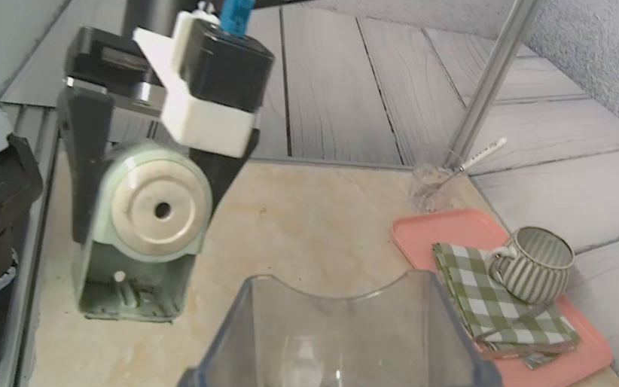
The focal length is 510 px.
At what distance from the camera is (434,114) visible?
3.075ft

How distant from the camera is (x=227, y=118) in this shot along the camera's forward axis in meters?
0.212

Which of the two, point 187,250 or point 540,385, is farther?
point 540,385

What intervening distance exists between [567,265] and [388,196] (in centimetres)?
27.1

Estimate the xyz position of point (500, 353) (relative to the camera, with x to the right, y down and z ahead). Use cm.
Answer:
(23.2, 17.9, 60.3)

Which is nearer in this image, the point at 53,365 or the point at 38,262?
the point at 53,365

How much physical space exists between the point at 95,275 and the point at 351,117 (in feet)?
2.181

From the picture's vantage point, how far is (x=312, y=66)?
82.1cm

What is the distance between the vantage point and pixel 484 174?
94.6 cm

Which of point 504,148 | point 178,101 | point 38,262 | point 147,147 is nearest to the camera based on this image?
point 178,101

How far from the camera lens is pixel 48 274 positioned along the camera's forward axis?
1.799 feet

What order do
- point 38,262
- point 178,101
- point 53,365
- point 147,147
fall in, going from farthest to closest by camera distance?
1. point 38,262
2. point 53,365
3. point 147,147
4. point 178,101

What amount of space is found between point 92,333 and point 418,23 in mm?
636

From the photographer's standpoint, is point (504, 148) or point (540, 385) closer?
point (540, 385)

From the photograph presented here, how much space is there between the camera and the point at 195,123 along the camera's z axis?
208 mm

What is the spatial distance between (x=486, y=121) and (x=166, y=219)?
0.810 meters

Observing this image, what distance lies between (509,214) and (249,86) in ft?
2.561

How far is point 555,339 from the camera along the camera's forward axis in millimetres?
634

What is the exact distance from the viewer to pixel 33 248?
564 millimetres

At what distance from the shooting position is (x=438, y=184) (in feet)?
2.591

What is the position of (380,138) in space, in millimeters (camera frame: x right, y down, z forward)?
(136, -96, 933)

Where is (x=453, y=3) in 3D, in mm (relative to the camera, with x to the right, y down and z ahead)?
(245, -297, 818)

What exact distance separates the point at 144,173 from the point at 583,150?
0.706 metres
